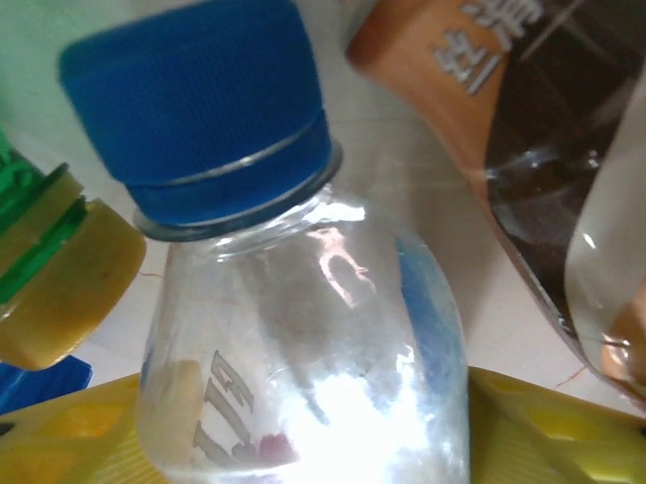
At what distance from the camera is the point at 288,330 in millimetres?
63

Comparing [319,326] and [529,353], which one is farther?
[529,353]

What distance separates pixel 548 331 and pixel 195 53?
119 millimetres

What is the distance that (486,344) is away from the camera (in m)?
0.121

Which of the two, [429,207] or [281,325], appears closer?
[281,325]

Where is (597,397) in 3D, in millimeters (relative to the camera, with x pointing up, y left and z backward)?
(-55, -97, -138)

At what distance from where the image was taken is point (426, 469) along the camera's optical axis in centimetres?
6.4

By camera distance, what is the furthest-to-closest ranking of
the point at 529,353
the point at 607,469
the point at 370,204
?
the point at 529,353
the point at 370,204
the point at 607,469

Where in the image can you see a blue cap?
(217,111)

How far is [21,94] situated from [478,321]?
12.3 cm

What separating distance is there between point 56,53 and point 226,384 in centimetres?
6.8

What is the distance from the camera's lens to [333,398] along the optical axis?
0.062 metres

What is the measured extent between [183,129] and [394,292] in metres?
0.042

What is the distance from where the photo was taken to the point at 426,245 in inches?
3.80

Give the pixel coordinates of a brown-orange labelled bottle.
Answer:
[505, 131]

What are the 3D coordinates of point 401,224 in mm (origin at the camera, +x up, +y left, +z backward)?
(4, -18, -89)

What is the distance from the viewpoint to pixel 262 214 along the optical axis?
6.3 centimetres

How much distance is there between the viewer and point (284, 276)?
2.59 inches

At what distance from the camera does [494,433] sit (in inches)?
2.75
